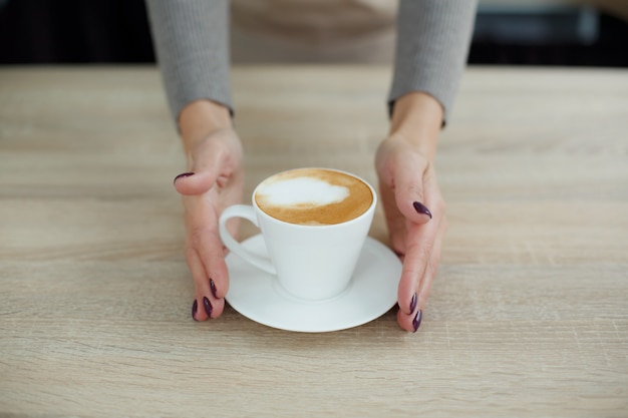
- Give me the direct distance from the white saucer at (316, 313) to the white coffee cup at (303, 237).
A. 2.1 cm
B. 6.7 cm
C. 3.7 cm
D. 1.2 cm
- B. 6.7 cm
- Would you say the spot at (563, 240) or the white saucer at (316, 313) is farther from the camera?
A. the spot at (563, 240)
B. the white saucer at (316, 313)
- A. the spot at (563, 240)
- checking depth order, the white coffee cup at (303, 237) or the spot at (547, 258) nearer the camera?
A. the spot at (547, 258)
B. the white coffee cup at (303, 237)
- B. the white coffee cup at (303, 237)
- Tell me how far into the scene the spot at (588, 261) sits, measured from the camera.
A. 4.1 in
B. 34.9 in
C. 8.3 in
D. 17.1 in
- B. 34.9 in
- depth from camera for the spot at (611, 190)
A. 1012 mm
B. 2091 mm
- A. 1012 mm
